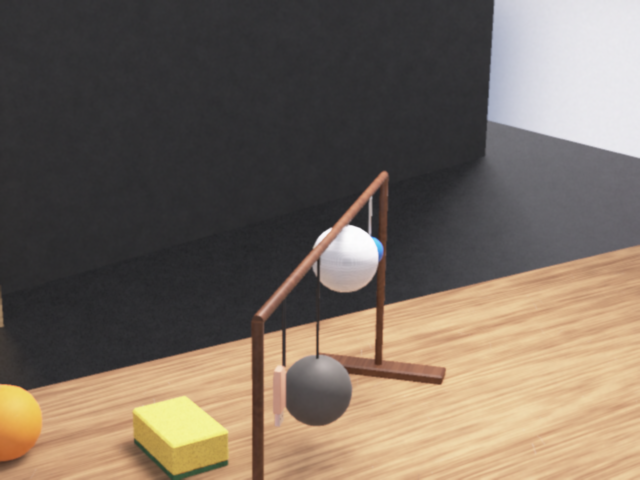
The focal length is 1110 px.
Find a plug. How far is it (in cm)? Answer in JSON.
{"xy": [279, 394], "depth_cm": 91.2}
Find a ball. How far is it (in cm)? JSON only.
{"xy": [317, 390], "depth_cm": 101.2}
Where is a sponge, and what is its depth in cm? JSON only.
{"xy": [180, 438], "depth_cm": 109.5}
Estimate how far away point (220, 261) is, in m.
4.302
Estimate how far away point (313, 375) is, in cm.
101.6
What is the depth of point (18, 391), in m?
1.121
